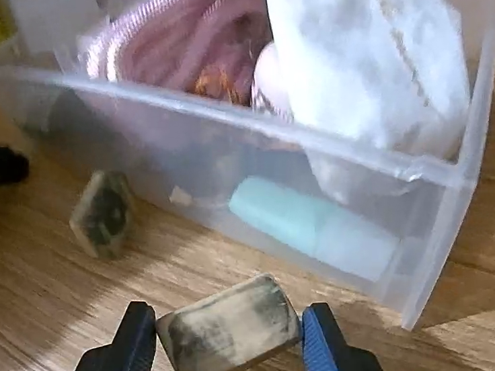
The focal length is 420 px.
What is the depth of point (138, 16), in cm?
16.9
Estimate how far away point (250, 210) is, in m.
0.156
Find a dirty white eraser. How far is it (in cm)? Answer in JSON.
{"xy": [226, 335], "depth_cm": 11.6}
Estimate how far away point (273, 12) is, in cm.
14.1
